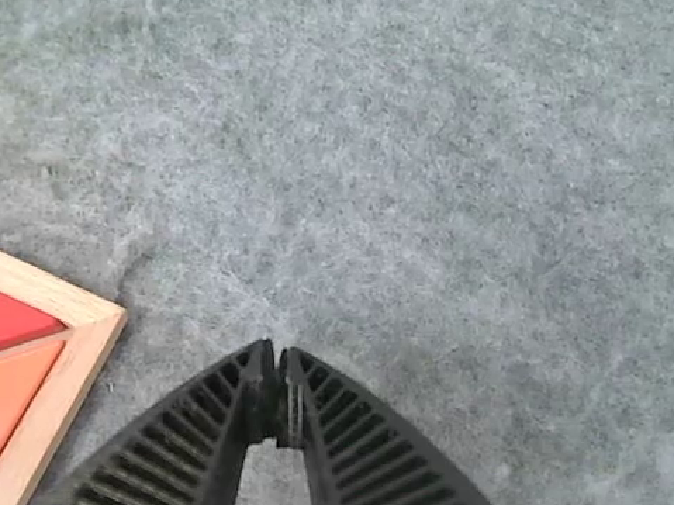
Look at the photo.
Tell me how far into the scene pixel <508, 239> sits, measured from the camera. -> Around 21.4 cm.
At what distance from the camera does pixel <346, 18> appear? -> Around 23.3 cm.
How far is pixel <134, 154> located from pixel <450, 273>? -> Around 10.8 cm.
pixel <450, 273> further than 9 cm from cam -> Yes.
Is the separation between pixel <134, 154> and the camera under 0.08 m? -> No.
